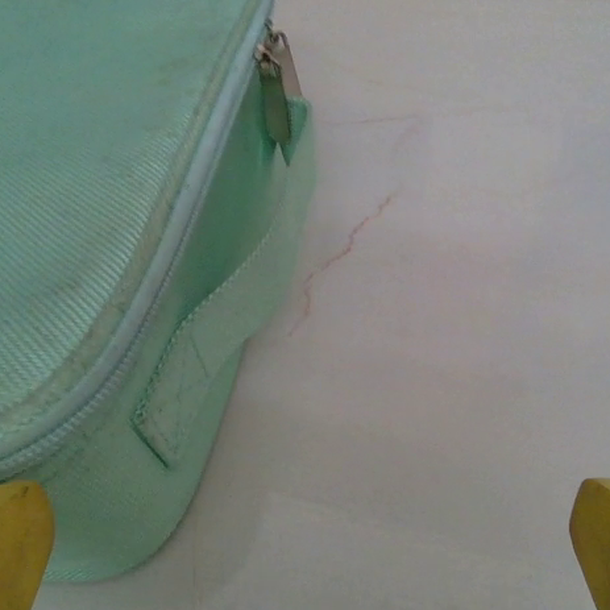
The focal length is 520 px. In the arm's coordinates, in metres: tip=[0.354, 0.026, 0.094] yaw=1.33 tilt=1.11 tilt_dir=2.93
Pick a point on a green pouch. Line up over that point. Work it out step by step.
Green pouch: at (23, 239)
Where the gripper would land: (325, 594)
Gap right in the picture ≈ -0.073 m
Gap up in the picture ≈ 0.067 m
Picture right, in the arm's axes = (cos(yaw), sin(yaw)) = (cos(1.33), sin(1.33)) = (0.238, 0.971)
Picture up, in the arm's axes = (-sin(yaw), cos(yaw)) = (-0.971, 0.238)
Move = gap right × picture right + gap up × picture up = -0.073 × (0.238, 0.971) + 0.067 × (-0.971, 0.238) = (-0.082, -0.055) m
Goal = tip + move = (0.354, 0.026) + (-0.082, -0.055) = (0.272, -0.029) m
Length of the move = √((-0.082)² + (-0.055)²) = 0.099 m
Lined up before moving (within 0.02 m)? 0.099 ≥ 0.02, so no
